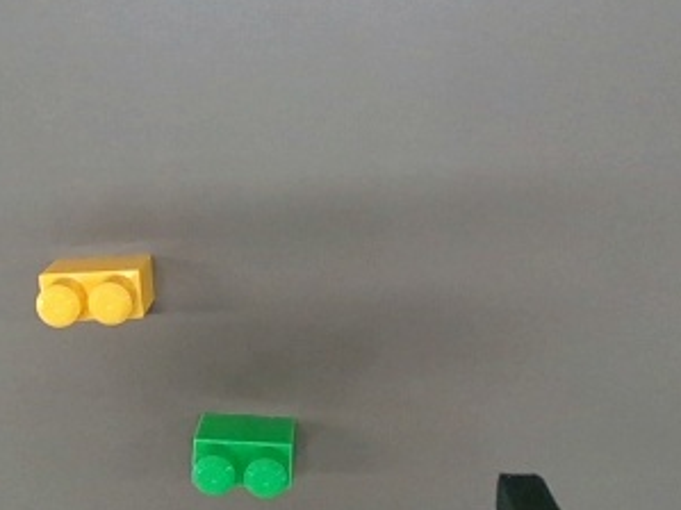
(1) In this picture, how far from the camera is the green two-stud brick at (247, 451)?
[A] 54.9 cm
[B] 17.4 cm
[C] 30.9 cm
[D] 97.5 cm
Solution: A
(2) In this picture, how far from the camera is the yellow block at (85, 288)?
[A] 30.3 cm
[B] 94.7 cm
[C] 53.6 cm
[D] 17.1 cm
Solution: C
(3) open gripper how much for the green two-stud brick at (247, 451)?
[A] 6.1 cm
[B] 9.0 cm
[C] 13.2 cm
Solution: A
